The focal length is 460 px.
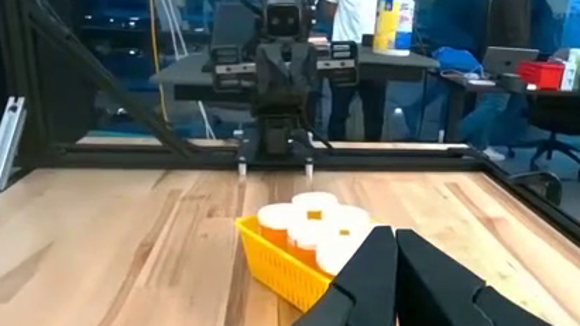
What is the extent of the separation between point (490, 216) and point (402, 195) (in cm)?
13.0

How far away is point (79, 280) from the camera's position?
458mm

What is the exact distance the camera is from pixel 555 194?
65.0 centimetres

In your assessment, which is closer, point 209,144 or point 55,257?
point 55,257

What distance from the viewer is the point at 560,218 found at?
56.1 centimetres

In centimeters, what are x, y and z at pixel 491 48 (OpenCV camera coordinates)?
(126.0, -71.6, 271.9)

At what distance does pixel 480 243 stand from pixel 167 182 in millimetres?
448

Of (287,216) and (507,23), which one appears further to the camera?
(507,23)

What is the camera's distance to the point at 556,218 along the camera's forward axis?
22.25 inches

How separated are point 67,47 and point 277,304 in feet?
1.696

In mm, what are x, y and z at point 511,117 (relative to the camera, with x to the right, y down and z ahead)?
(1608, -329, 3138)

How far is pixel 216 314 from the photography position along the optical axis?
15.93 inches

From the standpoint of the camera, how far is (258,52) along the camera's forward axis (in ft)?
1.826

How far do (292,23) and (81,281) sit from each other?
0.367m

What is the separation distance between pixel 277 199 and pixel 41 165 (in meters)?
0.375

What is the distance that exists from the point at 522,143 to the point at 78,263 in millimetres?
3328

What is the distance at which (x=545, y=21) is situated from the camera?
3113mm

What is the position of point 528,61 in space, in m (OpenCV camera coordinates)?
(1.454, -0.622, 2.620)

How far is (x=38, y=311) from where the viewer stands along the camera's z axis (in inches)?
16.23

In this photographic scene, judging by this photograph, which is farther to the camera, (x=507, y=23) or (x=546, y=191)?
(x=507, y=23)

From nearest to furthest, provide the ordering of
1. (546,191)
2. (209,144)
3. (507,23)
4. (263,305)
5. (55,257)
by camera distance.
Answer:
(263,305) < (55,257) < (546,191) < (209,144) < (507,23)

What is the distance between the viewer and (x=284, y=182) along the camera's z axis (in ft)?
2.335

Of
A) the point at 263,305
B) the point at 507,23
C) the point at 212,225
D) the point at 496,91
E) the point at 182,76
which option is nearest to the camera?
the point at 263,305
